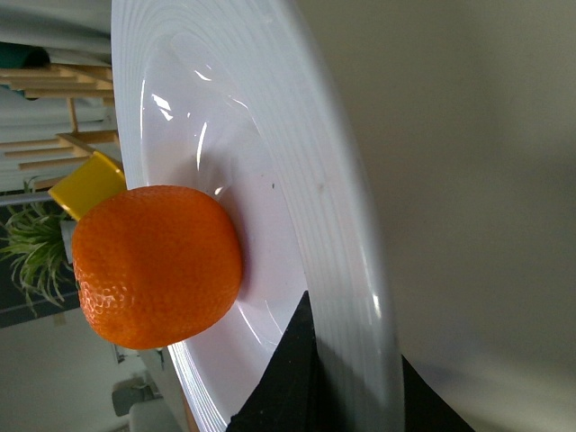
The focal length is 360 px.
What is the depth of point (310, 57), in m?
0.055
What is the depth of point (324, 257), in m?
0.065
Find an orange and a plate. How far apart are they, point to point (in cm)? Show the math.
Orange: at (157, 254), depth ≈ 13.0 cm
Plate: at (229, 108), depth ≈ 13.3 cm
Offset in the image plane ≈ 6.0 cm
Depth offset = 13.3 - 13.0 = 0.3 cm
Total distance = sqrt(offset in the image plane^2 + depth offset^2) = sqrt(6.0^2 + 0.3^2) = 6.0 cm
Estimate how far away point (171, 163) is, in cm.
18.4
